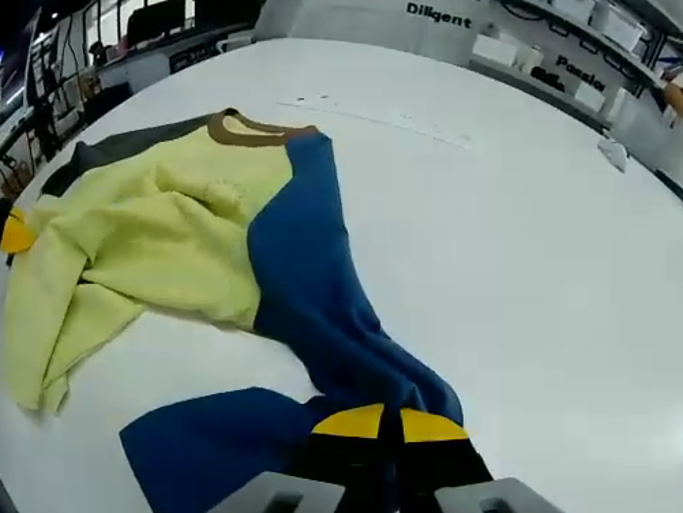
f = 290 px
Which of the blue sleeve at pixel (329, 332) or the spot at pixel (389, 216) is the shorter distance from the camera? The blue sleeve at pixel (329, 332) is the nearer one.
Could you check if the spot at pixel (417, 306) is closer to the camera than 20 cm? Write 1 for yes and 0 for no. 1
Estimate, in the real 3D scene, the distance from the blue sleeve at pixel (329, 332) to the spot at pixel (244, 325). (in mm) Around 49 mm.
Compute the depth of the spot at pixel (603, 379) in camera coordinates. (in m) I'd say 0.126 m.
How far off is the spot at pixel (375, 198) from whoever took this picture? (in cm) The depth is 22.4 cm.
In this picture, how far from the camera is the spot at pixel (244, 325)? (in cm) 14.9 cm or so.
